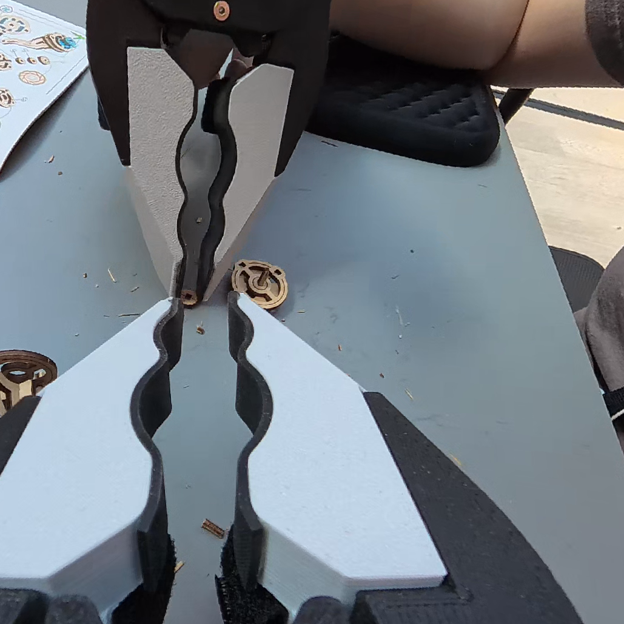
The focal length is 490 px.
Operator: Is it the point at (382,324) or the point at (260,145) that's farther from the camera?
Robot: point at (382,324)
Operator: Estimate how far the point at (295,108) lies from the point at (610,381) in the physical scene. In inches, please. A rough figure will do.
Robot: 10
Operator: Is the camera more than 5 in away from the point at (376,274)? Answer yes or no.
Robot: yes
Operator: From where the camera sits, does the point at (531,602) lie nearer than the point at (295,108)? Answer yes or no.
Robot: yes
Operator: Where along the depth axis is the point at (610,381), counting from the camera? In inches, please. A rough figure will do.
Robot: 13
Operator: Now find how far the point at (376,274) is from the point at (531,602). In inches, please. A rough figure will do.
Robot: 9
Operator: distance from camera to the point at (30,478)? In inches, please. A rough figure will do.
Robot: 3
